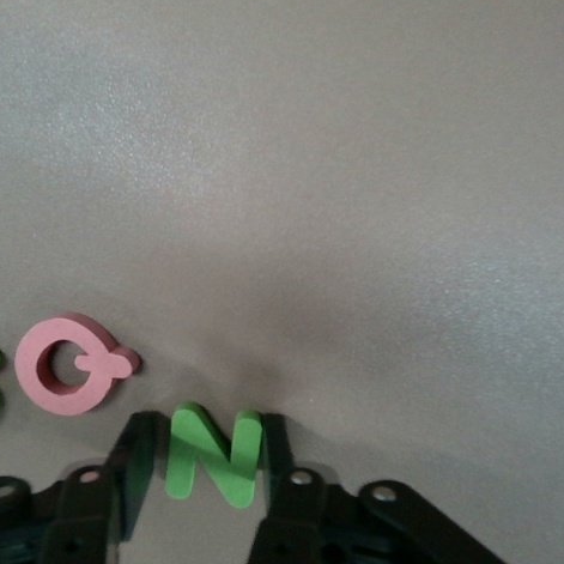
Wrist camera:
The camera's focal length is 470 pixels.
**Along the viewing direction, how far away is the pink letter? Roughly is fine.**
I'd say 6 inches.

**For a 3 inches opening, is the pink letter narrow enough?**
Yes.

